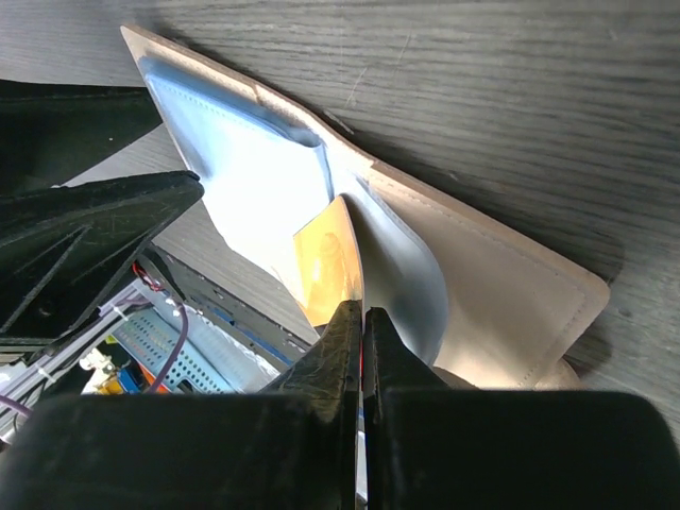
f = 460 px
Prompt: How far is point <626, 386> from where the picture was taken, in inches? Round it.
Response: 4 inches

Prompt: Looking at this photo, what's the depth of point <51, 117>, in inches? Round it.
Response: 6 inches

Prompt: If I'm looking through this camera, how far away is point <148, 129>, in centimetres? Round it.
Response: 19 centimetres

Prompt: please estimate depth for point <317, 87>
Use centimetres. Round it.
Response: 11 centimetres

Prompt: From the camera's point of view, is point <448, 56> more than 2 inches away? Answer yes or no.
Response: yes

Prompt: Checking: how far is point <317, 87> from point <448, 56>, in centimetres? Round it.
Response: 4 centimetres

